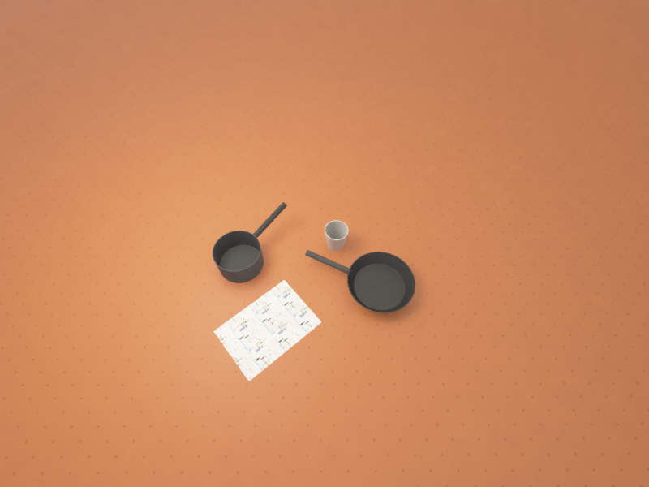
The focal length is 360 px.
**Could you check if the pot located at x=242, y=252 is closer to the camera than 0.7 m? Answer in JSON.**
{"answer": false}

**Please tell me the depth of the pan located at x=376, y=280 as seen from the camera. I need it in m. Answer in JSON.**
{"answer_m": 1.31}

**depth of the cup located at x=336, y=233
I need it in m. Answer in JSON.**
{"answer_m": 1.39}

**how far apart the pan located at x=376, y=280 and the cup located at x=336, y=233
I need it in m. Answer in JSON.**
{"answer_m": 0.24}

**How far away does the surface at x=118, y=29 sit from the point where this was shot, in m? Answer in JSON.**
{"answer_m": 2.21}

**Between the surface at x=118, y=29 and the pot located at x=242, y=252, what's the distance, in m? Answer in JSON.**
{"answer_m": 1.84}

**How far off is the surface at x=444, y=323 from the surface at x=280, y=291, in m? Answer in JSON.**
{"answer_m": 0.58}

